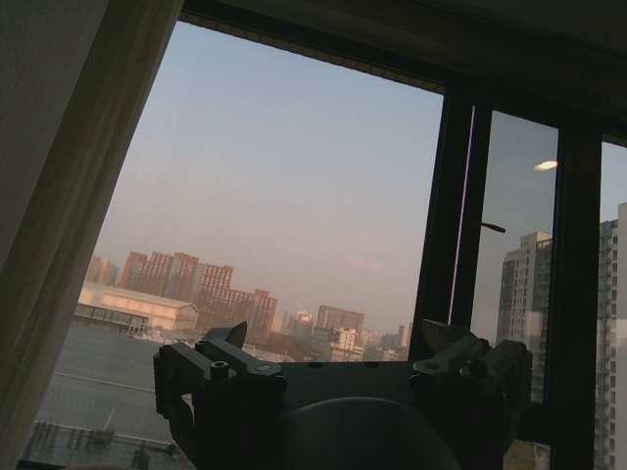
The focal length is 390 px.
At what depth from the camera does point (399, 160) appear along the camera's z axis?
5.079ft

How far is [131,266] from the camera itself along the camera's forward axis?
4.254 feet

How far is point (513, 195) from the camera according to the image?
158.4 cm

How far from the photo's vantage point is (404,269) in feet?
4.756

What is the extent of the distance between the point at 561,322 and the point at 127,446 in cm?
159.0

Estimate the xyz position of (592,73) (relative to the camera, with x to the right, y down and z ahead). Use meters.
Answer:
(1.129, -0.681, 1.554)

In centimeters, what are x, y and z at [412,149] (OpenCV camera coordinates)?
(39.7, -37.3, 156.8)

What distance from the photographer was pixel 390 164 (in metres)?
1.537

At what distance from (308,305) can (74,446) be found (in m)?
0.835

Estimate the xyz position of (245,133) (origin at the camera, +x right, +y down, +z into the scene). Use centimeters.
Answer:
(-26.7, -40.8, 146.6)

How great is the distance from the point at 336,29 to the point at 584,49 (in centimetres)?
99.0

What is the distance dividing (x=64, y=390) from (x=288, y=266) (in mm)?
806

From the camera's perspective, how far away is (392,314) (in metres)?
1.403

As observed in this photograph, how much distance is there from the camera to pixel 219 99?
1483 mm

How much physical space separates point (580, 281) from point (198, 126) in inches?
63.29

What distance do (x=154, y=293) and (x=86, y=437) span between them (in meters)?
0.471

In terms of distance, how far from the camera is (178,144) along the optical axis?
4.642 ft

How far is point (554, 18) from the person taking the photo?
127.7 cm
